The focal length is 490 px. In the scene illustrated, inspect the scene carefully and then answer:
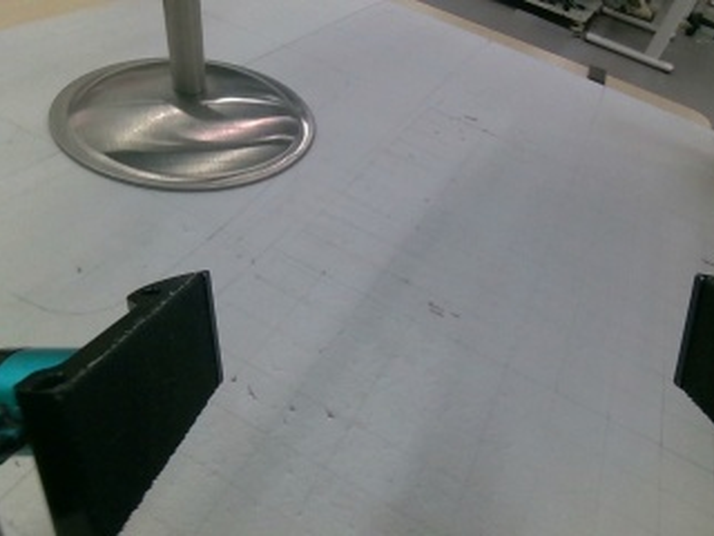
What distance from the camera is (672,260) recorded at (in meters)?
0.290

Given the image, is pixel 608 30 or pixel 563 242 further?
pixel 608 30

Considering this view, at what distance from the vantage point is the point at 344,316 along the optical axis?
0.221 meters

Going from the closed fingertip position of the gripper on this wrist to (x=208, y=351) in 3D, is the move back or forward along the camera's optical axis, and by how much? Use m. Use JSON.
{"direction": "back", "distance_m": 0.024}

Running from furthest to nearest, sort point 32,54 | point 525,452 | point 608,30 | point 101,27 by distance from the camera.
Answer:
point 608,30
point 101,27
point 32,54
point 525,452

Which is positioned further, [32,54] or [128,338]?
[32,54]

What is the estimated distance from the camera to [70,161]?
265 mm

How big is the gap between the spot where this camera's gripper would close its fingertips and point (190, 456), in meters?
0.111

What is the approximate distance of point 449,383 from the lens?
0.205m

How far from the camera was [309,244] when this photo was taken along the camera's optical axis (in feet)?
0.818

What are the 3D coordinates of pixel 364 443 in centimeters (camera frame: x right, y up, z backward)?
(0.3, -6.5, -18.1)

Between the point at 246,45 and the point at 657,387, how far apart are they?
0.371 metres

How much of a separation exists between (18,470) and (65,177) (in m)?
0.152

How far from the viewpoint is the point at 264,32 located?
415mm

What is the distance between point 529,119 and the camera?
1.280 ft

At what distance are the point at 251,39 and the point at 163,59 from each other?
89mm

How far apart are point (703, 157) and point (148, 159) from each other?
441 mm

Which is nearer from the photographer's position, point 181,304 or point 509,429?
point 181,304

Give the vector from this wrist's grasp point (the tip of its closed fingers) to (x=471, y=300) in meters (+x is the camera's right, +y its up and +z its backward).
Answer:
(0.038, -0.009, -0.128)

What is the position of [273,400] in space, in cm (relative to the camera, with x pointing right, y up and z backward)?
(-3.1, -5.1, -18.8)

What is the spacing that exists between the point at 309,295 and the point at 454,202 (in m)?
0.119

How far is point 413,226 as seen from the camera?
273 millimetres

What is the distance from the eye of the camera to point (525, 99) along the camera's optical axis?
1.365 feet

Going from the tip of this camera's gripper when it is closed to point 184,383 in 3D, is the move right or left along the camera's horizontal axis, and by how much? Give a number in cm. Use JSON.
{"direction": "left", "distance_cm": 4.8}

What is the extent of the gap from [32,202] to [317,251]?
0.443 ft

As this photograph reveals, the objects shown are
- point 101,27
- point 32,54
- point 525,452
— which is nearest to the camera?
point 525,452

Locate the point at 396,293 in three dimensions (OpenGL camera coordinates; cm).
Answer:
(1.9, -1.2, -23.5)
